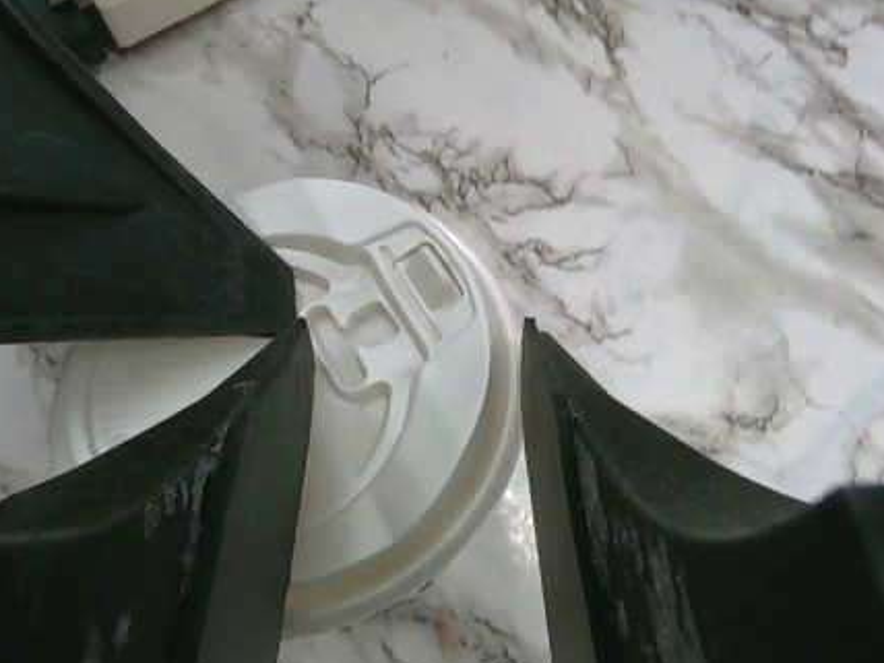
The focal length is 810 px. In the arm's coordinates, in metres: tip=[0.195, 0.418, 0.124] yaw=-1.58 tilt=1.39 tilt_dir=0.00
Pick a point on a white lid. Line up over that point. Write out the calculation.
White lid: at (412, 327)
Going straight down, the gripper lands at: (414, 357)
Offset right in the picture: about 0.000 m
Offset up in the picture: about 0.005 m
Picture right, in the arm's axes = (cos(yaw), sin(yaw)) = (cos(-1.58), sin(-1.58)) = (-0.009, -1.000)
Picture up, in the arm's axes = (-sin(yaw), cos(yaw)) = (1.000, -0.009)
Move = offset right * picture right + offset up * picture up = 0.000 * (-0.009, -1.000) + 0.005 * (1.000, -0.009) = (0.005, 0.000) m
Target = tip + move = (0.195, 0.418) + (0.005, 0.000) = (0.200, 0.418) m
Distance to move = sqrt(0.005^2 + 0.000^2) = 0.005 m
Lined up before the move (within 0.02 m)? 0.005 < 0.02, so yes
